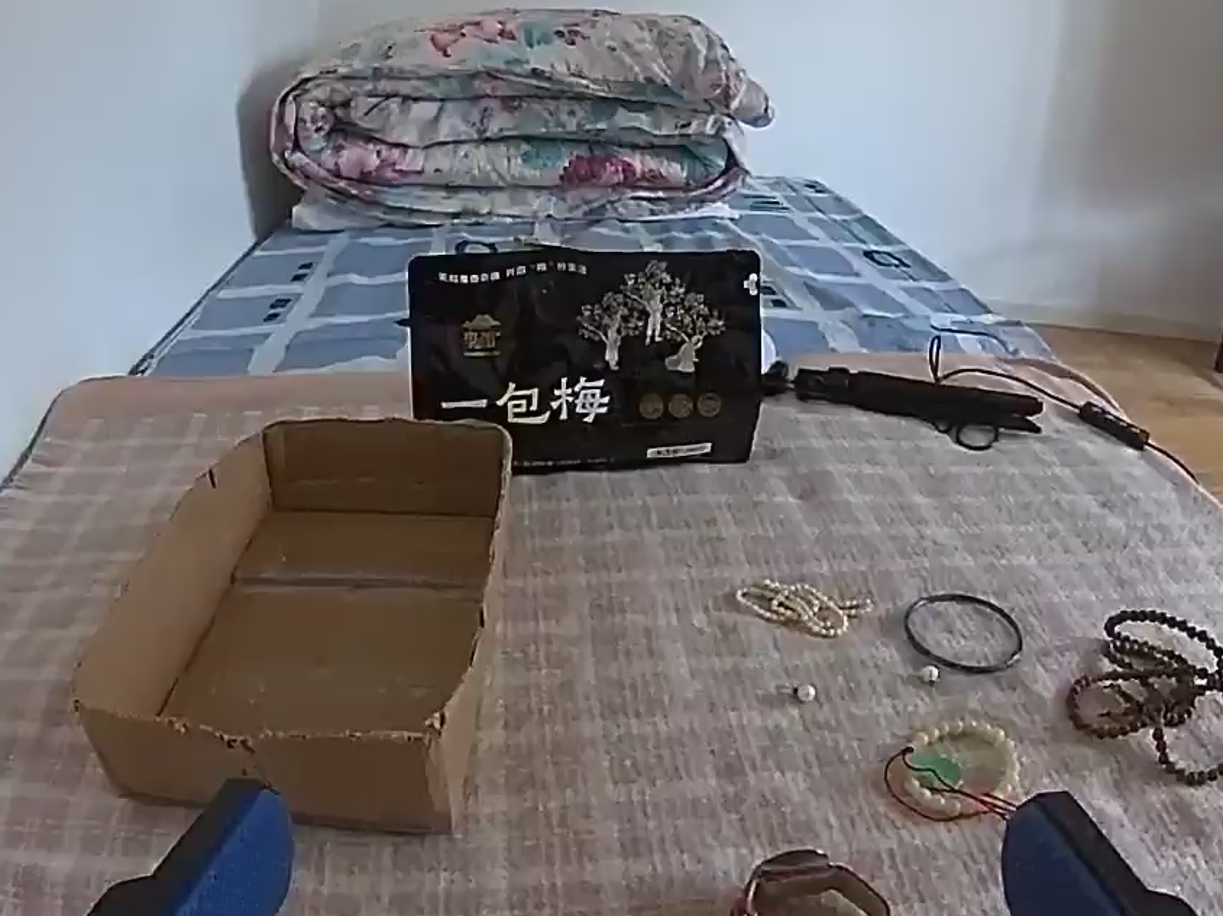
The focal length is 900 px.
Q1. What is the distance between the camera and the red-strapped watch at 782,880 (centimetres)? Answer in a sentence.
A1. The red-strapped watch at 782,880 has a depth from the camera of 32.3 cm.

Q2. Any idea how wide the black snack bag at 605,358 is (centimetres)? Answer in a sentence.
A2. The real-world width of the black snack bag at 605,358 is close to 14.4 cm.

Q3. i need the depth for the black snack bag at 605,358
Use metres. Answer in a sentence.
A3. The black snack bag at 605,358 is at a depth of 0.587 m.

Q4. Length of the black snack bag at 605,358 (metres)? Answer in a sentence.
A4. At its longest, the black snack bag at 605,358 measures roughly 0.236 m.

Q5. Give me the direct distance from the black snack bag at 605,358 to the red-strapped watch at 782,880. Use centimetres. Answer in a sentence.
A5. Measured point to point, the black snack bag at 605,358 and the red-strapped watch at 782,880 are 37.3 cm apart.

